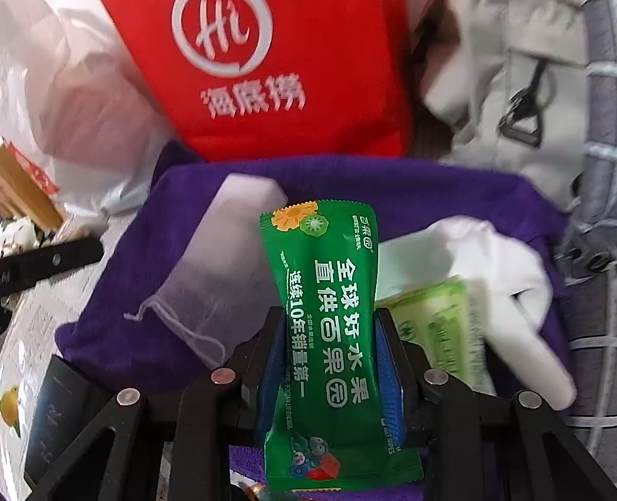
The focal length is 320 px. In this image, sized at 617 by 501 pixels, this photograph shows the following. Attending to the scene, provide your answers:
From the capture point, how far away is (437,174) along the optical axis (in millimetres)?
207

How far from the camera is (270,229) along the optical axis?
131 millimetres

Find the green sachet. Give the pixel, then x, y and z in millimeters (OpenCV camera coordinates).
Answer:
(328, 323), at (7, 25, 108)

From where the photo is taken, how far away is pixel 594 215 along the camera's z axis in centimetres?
11.7

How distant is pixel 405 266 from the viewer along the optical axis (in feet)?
0.615

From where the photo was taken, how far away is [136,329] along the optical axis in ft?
0.729

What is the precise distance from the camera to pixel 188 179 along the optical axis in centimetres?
28.3

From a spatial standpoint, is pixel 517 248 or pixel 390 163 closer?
pixel 517 248

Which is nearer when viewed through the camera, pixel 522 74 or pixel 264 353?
pixel 264 353

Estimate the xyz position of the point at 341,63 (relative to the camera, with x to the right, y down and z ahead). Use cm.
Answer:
(2.1, -12.3, 18.2)

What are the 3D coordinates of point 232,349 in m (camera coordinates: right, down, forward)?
(-0.051, 0.067, 0.202)

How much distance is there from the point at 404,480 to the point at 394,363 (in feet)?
0.164

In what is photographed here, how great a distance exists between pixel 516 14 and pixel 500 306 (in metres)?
0.176

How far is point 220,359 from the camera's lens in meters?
0.200

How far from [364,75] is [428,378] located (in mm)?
187

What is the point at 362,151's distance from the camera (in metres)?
0.239

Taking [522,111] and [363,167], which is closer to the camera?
[522,111]

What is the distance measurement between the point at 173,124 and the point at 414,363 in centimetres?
30.9
